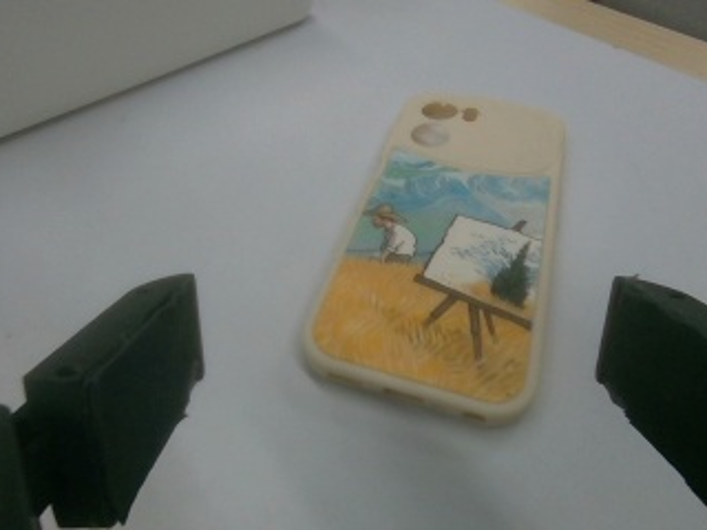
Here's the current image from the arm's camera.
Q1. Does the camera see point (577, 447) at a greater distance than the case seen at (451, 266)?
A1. No

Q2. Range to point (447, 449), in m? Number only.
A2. 0.153

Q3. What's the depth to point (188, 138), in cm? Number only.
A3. 25.1

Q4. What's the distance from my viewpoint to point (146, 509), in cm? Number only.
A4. 14.3

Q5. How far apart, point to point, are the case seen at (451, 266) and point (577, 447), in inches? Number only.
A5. 2.9

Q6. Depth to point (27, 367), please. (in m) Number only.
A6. 0.171

